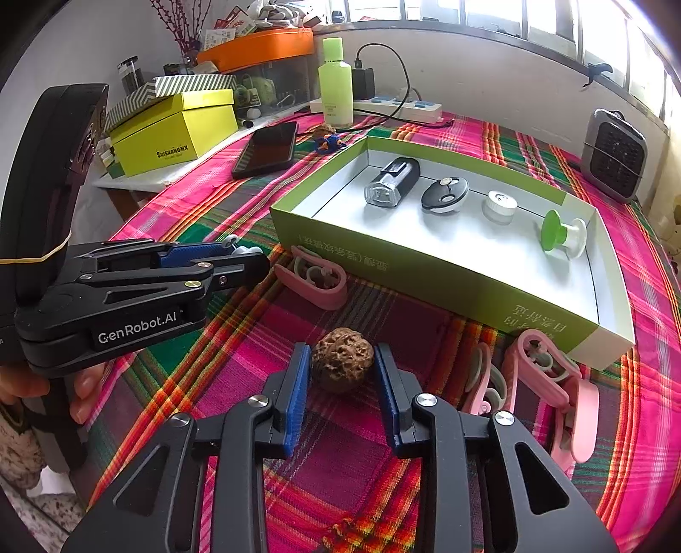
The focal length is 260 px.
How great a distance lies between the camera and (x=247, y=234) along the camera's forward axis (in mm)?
203

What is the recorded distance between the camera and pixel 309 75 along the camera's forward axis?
51.4 cm

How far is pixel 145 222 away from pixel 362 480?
33.9cm

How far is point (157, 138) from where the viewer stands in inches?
13.26

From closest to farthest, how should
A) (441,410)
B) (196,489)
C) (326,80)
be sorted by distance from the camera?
(196,489)
(441,410)
(326,80)

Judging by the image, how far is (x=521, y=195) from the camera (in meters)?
0.184

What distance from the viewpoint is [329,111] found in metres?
0.335

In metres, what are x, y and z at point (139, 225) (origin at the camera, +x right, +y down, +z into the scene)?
(-0.248, -0.075, 0.252)

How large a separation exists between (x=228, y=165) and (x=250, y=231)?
0.591ft

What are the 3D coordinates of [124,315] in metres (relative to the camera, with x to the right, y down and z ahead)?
(-0.070, 0.010, 0.065)

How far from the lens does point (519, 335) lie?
10.6cm

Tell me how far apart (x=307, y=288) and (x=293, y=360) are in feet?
0.161

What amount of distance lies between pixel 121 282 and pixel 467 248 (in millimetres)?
202

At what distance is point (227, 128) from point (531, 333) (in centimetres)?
55.4

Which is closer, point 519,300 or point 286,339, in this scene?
point 519,300

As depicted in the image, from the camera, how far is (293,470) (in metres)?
0.095

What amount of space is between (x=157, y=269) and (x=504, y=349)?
0.583 ft

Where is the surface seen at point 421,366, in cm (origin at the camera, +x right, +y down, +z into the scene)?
(4.2, 4.0, 12.2)

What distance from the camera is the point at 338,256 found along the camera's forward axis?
0.504 ft

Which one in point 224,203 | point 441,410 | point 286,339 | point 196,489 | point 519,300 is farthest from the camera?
point 224,203

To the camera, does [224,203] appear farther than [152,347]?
Yes

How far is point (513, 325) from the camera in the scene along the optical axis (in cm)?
11.6

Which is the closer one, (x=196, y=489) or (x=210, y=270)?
(x=196, y=489)
